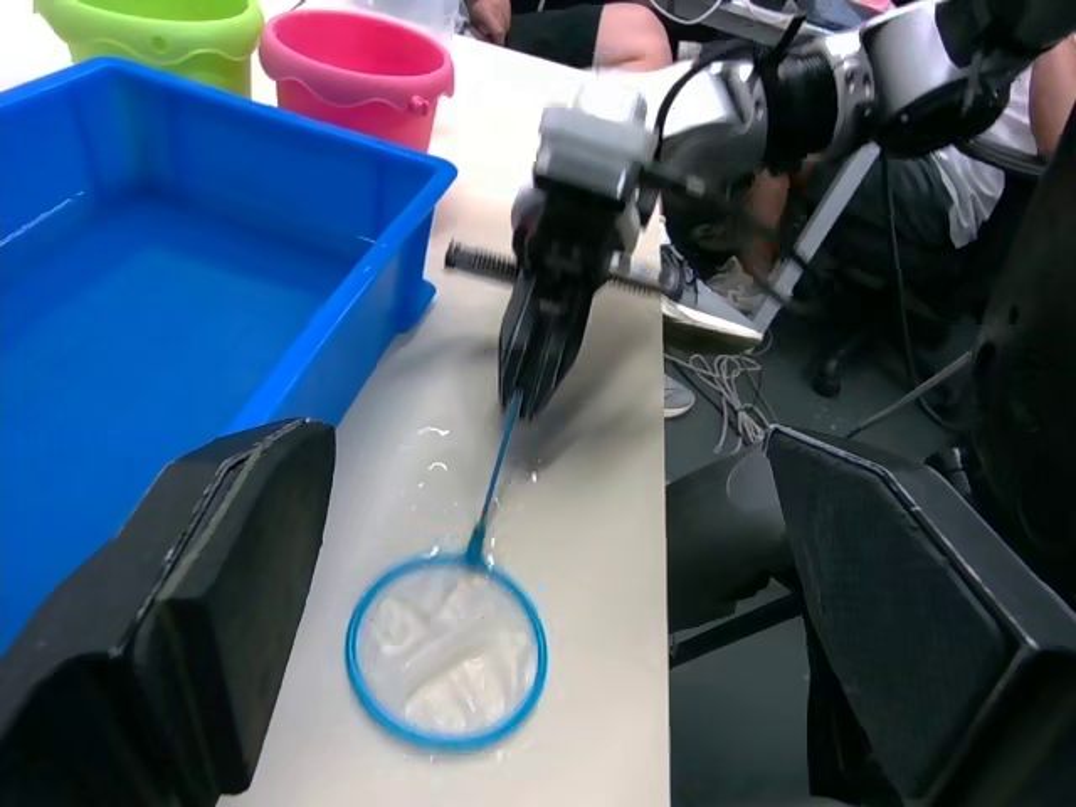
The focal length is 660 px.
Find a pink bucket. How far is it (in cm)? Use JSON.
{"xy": [372, 88], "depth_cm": 35.6}
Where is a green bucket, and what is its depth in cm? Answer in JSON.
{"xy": [204, 41], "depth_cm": 35.5}
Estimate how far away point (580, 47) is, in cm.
94.9
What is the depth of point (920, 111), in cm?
33.0
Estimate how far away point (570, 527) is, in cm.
29.6
